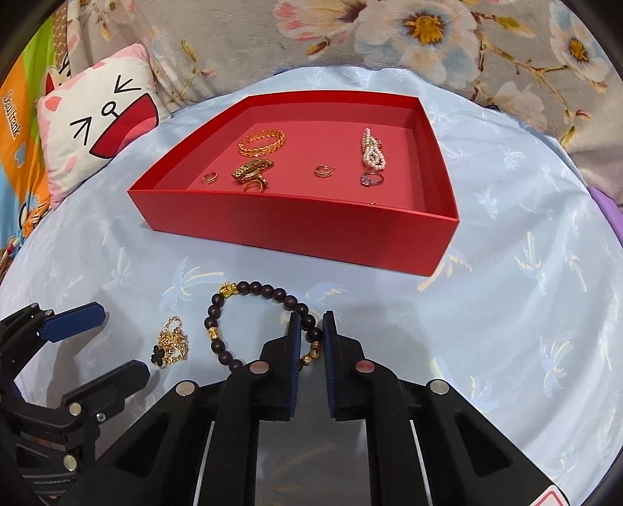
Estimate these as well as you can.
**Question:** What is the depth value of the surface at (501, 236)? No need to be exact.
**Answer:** 6 inches

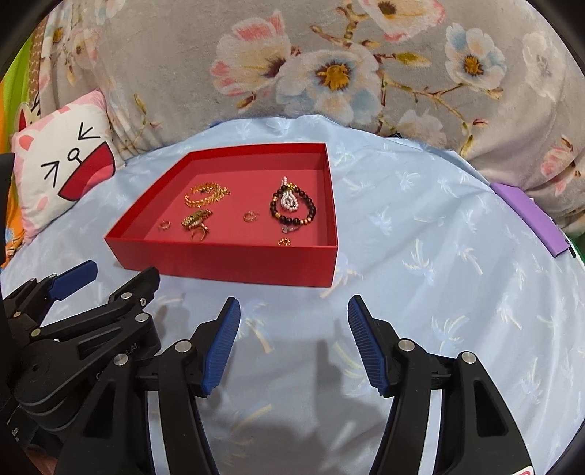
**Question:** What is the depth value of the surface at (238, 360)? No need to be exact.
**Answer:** 6 inches

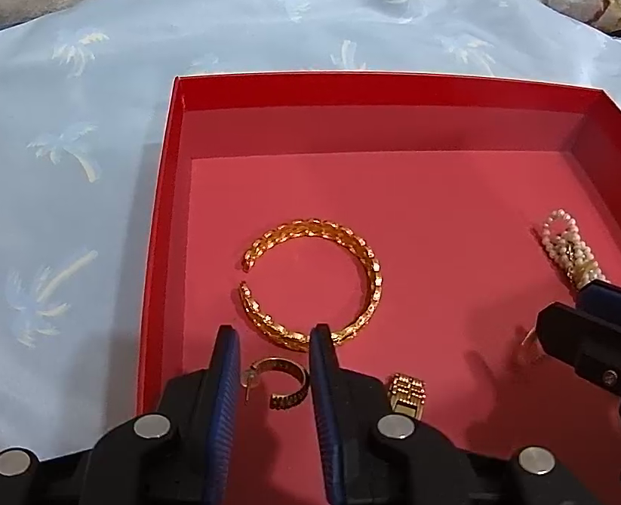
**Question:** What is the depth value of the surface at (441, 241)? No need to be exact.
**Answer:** 8 inches

